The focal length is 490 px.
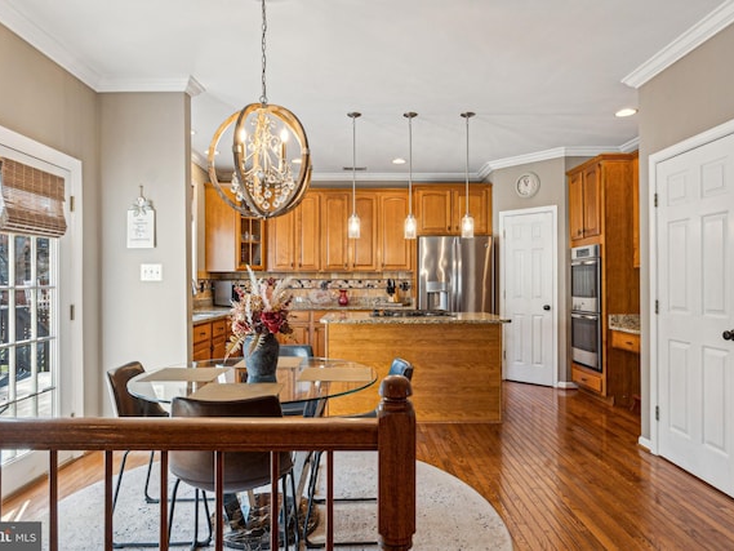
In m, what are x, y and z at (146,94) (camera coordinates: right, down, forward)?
(-1.58, -1.29, 3.54)

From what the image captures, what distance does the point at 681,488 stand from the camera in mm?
2828

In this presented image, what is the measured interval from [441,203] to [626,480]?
4.11 metres

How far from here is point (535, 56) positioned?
3235 mm

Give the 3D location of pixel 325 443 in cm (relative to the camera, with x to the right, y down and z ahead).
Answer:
(-8, 33, 99)

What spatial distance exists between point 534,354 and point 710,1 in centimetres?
390

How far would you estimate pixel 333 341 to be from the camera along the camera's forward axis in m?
4.14

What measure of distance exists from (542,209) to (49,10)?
484 centimetres

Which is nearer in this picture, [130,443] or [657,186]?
[130,443]

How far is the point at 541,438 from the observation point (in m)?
3.76

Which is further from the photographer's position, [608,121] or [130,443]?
[608,121]

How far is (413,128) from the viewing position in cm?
470

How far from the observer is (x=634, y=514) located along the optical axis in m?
2.51

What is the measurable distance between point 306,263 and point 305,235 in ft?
1.20

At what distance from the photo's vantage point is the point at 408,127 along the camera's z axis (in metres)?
4.67

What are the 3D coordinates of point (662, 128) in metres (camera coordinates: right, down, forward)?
(1.97, -0.98, 3.31)

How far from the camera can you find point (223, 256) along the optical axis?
6.19 m

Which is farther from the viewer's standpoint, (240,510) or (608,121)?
(608,121)

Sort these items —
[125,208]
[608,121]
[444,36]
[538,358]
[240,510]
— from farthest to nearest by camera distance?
[538,358], [608,121], [125,208], [444,36], [240,510]

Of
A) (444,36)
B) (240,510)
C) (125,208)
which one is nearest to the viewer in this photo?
(240,510)

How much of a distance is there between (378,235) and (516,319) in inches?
79.1

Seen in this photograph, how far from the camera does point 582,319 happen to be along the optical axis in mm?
5165

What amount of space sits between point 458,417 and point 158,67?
3498 mm
